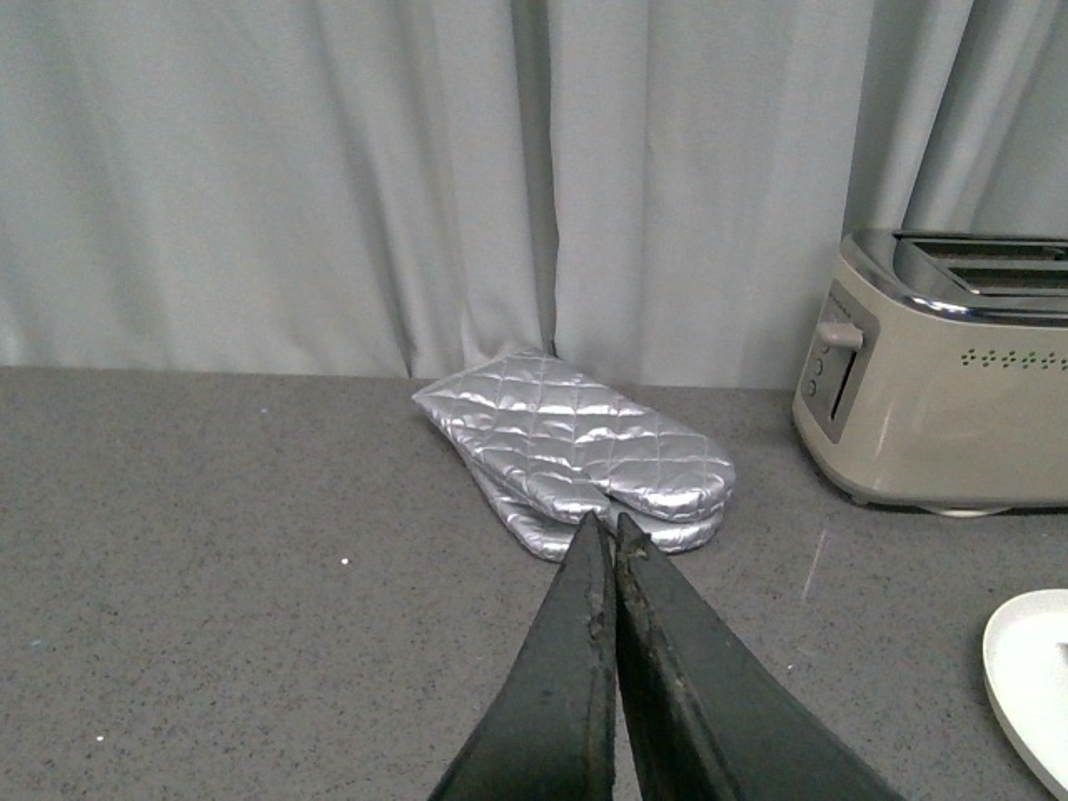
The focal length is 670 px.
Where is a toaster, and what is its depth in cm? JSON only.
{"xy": [931, 392], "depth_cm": 46.9}
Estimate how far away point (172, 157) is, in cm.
57.7
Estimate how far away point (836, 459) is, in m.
0.536
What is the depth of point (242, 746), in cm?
35.7
